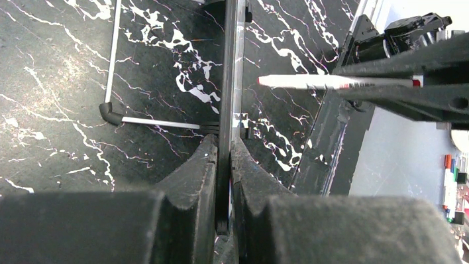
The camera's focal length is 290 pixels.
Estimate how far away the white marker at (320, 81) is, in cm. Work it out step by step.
Real size ≈ 12.0 cm
Opposite edges: (258, 81), (419, 81)
Size in pixels = 419 − 258 = 161 px
Depth = focal length × real size / size in pixels = 290 × 12.0 / 161 = 21.6 cm
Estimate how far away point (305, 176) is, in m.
0.417
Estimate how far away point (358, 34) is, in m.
0.547
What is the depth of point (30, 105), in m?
0.242
